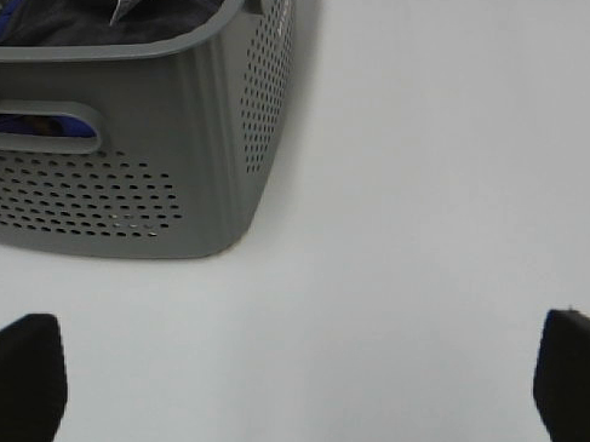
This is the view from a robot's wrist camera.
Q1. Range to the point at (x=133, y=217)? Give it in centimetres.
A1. approximately 38.6 cm

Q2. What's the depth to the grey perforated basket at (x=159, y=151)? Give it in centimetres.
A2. approximately 33.4 cm

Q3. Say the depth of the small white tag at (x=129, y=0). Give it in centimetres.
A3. approximately 44.5 cm

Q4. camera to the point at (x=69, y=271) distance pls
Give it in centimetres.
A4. approximately 43.2 cm

